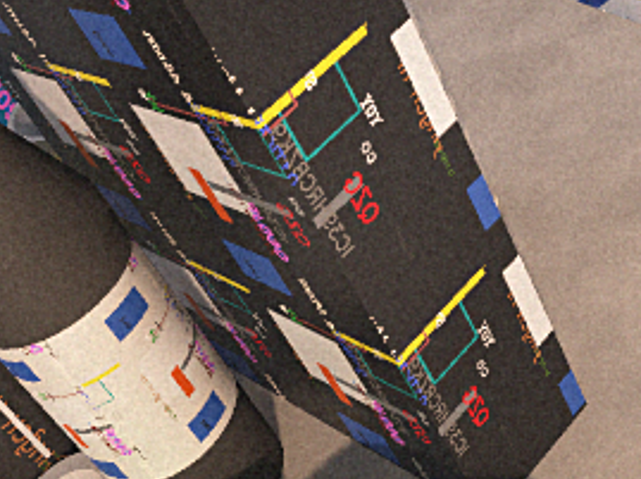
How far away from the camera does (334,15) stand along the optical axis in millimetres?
283

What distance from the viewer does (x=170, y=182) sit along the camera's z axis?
1.190 feet

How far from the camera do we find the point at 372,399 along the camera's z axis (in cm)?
37.1

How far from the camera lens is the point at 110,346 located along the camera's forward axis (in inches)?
14.47

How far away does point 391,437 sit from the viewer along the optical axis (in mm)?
388
